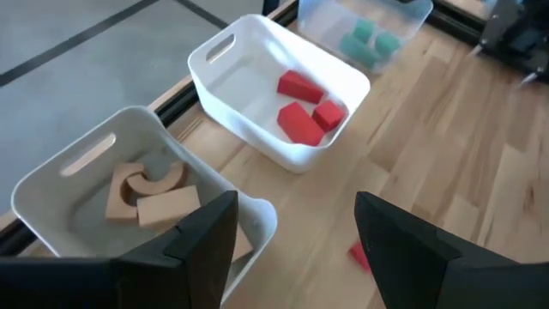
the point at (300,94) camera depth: 41 centimeters.
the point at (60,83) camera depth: 146 centimeters.
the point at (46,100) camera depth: 140 centimeters.
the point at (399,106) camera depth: 45 centimeters.
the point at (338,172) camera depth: 37 centimeters.
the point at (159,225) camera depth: 29 centimeters.
